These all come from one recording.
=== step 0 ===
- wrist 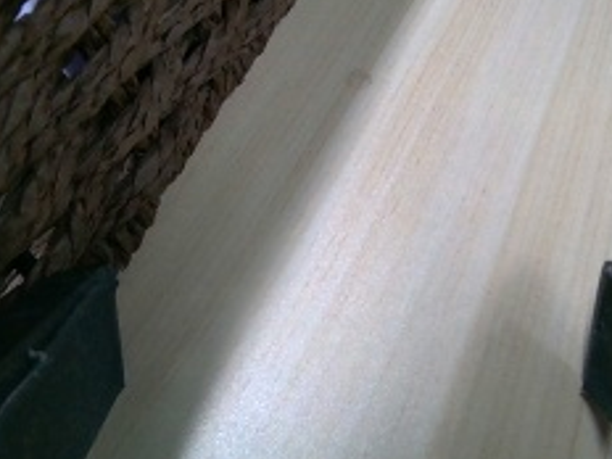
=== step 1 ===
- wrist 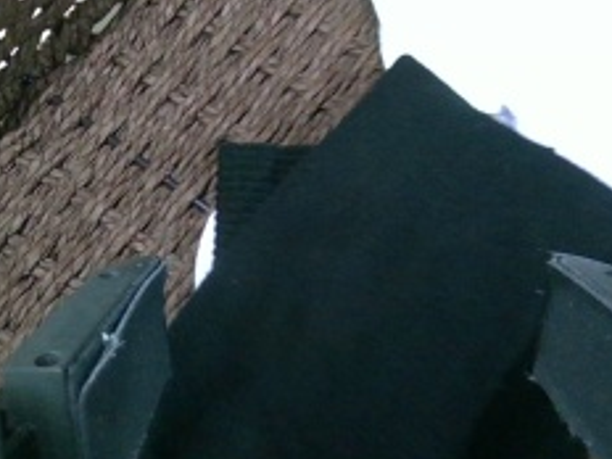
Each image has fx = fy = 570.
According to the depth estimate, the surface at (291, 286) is 16.5 centimeters from the camera.
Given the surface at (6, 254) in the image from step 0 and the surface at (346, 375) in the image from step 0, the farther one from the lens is the surface at (346, 375) in the image from step 0.
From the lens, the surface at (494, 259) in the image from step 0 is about 11.6 centimeters away.
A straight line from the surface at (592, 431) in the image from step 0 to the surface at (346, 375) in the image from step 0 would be 4.0 centimeters long.
